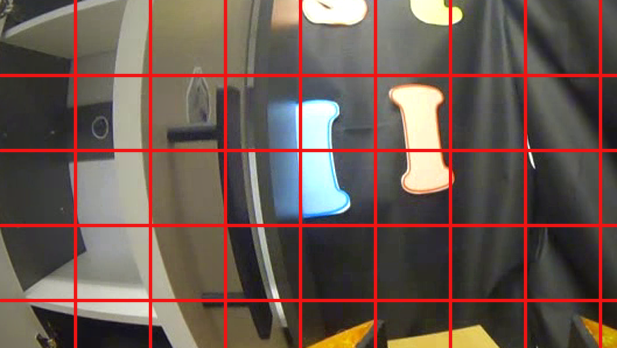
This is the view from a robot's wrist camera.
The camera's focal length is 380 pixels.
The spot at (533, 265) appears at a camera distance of 34.5 inches.
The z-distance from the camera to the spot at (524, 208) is 35.1 inches.
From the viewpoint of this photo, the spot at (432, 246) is 35.5 inches away.
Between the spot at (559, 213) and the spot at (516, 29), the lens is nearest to the spot at (559, 213).
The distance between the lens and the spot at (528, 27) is 33.4 inches.
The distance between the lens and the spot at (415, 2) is 37.8 inches.
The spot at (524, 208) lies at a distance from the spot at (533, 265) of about 7.7 inches.
